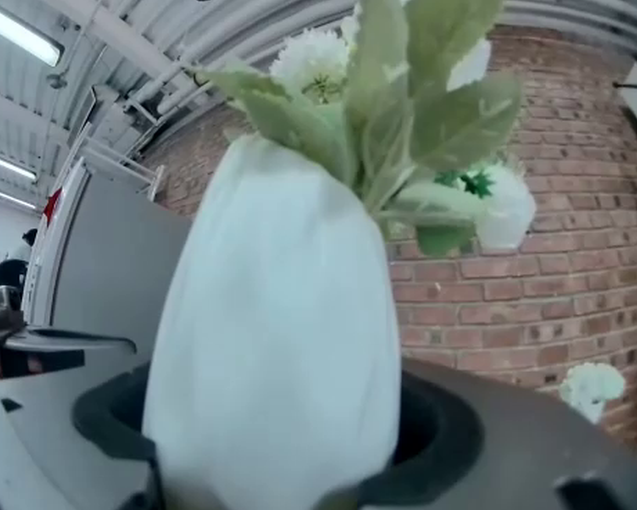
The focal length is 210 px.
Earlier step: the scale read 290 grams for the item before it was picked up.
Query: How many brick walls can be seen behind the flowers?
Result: There is one brick wall behind the flowers.
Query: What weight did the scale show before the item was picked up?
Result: The scale showed 290 grams.
Query: distance camera the vase at (x=281, y=334)
Use cm. Just the number.
Result: 5.6
Query: What's the distance from my viewpoint to the surface at (x=431, y=295) (cm)? Just the number.
Result: 54.6
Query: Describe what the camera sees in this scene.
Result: A white vase holding white flowers and green leaves fills the middle of the view, close to the dark gripper. Behind it is a reddish brick wall, with another pale flower arrangement at the lower right. At the upper left, there are white pipes and bright lights along the ceiling.
Query: which one is more distant the surface at (x=103, y=255) or the surface at (x=226, y=119)
Result: surface at (x=226, y=119)
Query: i need the depth for the surface at (x=117, y=132)
Use cm. Just the number.
Result: 119.3
